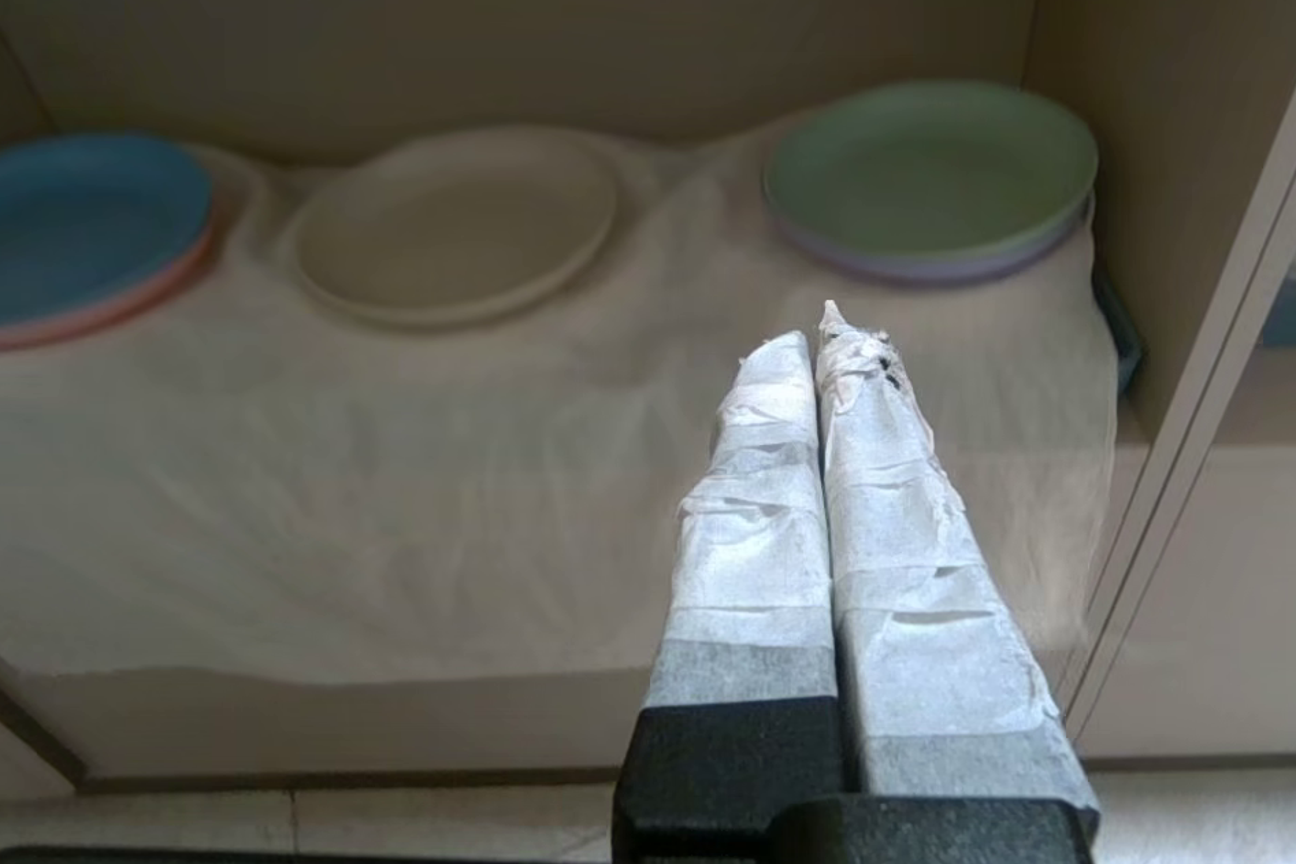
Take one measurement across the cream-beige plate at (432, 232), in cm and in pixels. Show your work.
Actual size: about 20.0 cm
Opposite edges: (293, 256), (617, 202)
Size in the image = sqrt((617 - 293)^2 + (256 - 202)^2) = 328 px
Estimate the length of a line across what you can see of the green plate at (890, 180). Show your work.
Actual size: about 19.1 cm
Opposite edges: (764, 180), (1092, 180)
Size in the image = 1092 - 764 = 328 px
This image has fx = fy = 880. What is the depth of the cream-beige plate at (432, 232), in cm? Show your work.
Distance from the camera = focal length * actual size / size in the image = 880 * 20.0 / 328 = 53.7 cm
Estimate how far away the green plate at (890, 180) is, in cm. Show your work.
Distance from the camera = focal length * actual size / size in the image = 880 * 19.1 / 328 = 51.2 cm
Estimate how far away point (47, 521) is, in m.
0.512
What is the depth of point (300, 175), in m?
0.646
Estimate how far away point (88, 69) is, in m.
0.675
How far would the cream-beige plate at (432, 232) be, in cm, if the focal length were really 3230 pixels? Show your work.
Distance from the camera = focal length * actual size / size in the image = 3230 * 20.0 / 328 = 197.0 cm
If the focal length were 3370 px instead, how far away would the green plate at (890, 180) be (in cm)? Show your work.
Distance from the camera = focal length * actual size / size in the image = 3370 * 19.1 / 328 = 196.2 cm
